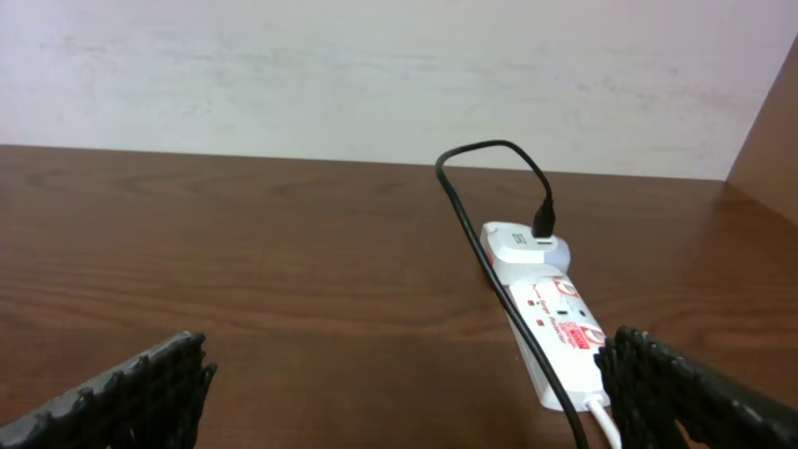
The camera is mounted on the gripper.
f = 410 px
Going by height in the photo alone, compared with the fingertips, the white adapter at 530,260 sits higher.
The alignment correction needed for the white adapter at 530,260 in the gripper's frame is 0.114 meters right and 0.101 meters down.
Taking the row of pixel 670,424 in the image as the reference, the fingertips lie above it.
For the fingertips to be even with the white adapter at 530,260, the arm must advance 0.230 meters.
